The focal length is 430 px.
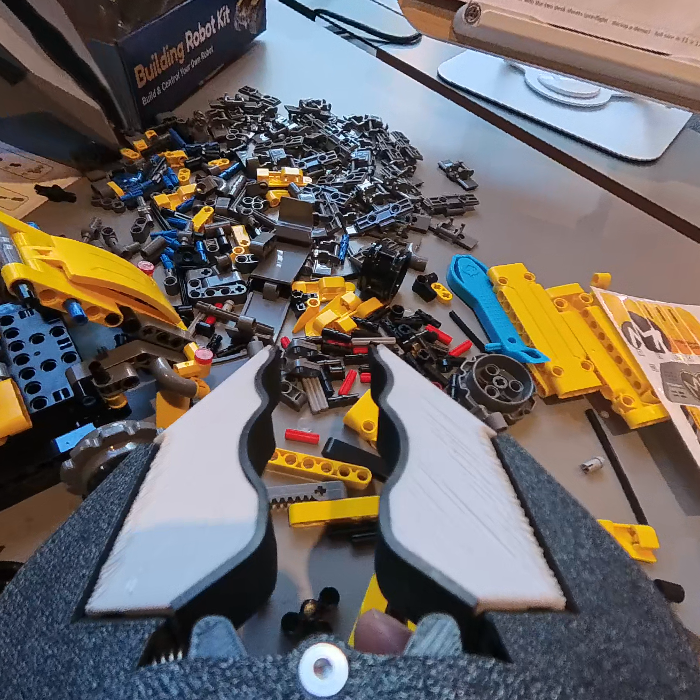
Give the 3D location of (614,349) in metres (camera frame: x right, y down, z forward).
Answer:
(0.138, 0.001, 0.236)

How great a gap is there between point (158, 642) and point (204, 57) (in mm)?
446

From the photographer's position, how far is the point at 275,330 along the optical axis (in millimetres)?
233

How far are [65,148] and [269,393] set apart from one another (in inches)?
12.11

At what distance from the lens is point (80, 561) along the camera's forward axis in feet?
0.205

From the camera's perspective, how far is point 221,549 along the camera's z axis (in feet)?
0.217

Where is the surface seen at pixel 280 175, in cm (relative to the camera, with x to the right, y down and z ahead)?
(-5.0, -11.9, 31.3)

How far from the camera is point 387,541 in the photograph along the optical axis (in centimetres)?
7.0

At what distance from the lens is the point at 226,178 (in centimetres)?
31.6

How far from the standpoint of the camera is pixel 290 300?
0.810 ft

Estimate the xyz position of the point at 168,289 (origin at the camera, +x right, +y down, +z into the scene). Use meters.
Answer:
(-0.102, -0.033, 0.239)

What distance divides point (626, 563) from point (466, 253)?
25.4 cm

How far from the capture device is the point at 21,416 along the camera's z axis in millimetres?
145

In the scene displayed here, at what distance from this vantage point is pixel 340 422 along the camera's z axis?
206 mm

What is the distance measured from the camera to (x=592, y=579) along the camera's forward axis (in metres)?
0.065
